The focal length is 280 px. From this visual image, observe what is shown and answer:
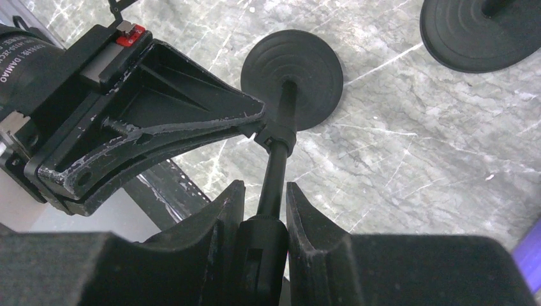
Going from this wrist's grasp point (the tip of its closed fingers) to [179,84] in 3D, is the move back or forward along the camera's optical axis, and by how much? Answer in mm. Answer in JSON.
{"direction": "forward", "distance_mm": 28}

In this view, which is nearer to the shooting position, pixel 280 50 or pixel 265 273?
pixel 265 273

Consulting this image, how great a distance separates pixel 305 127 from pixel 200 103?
175 millimetres

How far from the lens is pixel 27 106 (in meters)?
0.112

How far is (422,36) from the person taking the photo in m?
0.278

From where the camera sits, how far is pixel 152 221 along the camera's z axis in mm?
482

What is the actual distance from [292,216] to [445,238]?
65 millimetres

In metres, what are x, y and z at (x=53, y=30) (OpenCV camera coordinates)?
(-0.403, -0.219, 0.497)

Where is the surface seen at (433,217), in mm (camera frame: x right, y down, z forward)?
(179, 74, 311)

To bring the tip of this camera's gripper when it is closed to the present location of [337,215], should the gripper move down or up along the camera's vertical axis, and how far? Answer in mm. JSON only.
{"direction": "down", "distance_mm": 63}

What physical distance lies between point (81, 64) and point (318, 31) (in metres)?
0.258

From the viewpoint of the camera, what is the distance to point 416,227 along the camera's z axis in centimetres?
32.0

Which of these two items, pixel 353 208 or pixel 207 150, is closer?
pixel 353 208

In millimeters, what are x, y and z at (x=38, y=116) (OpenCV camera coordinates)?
(-99, -15, 114)

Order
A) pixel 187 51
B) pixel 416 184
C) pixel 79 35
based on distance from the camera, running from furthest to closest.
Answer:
pixel 79 35 > pixel 187 51 > pixel 416 184

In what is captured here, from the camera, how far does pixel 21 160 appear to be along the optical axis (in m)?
0.120

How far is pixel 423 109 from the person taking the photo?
0.295 meters

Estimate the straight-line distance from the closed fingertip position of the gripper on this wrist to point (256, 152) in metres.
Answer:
0.234

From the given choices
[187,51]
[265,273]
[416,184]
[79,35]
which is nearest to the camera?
[265,273]

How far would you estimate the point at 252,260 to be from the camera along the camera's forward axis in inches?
4.15

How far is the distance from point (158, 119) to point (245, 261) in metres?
0.100

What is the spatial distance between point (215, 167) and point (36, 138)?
0.986 ft

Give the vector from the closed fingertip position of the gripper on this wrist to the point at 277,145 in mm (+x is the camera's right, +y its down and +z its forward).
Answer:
(7, -23, 42)

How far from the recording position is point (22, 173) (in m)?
0.124

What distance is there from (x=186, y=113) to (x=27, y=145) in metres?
0.077

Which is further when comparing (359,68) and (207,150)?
(207,150)

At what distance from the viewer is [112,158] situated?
136mm
